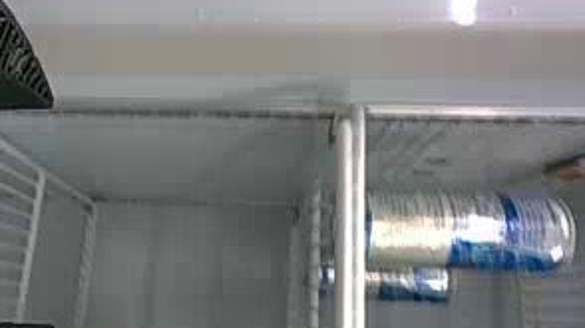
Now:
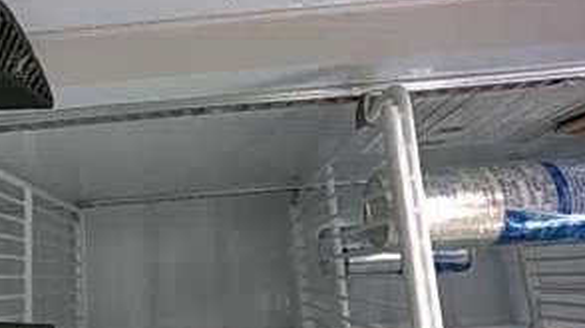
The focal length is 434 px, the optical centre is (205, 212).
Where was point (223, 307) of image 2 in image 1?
[215, 312]
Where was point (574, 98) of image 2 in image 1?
[549, 140]
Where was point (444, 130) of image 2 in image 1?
[430, 160]
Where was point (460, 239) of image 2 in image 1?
[406, 257]
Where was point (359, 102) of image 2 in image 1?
[330, 121]
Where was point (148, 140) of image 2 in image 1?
[145, 138]
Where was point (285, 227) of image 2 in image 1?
[284, 244]
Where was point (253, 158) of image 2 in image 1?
[248, 169]
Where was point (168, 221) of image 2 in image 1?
[173, 224]
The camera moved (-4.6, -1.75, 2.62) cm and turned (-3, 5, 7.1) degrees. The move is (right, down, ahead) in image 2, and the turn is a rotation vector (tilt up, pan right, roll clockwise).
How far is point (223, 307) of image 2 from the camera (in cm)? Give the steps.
Match in image 1: (215, 312)
Lens distortion: small
Corrected for the turn = (215, 312) rotated by (3, -5, -7.1) degrees = (188, 289)
Disparity in x = 188 - 223 = -35 px
Pixels from centre = 188 - 205 = -17 px
Depth = (focal length * move right - pixels from centre * move ahead) / disparity = (434 * (-4.6) - (-17) * 2.62) / (-35) = (-1996.4 - (-44.54)) / (-35) = -1951.86 / (-35) = 55.8 cm
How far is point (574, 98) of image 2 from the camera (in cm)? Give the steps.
Match in image 1: (549, 140)
Lens distortion: small
Corrected for the turn = (549, 140) rotated by (3, -5, -7.1) degrees = (483, 84)
Disparity in x = 483 - 574 = -91 px
Pixels from centre = 483 - 205 = 278 px
Depth = (focal length * move right - pixels from centre * move ahead) / disparity = (434 * (-4.6) - 278 * 2.62) / (-91) = (-1996.4 - 728.36) / (-91) = -2724.76 / (-91) = 29.9 cm
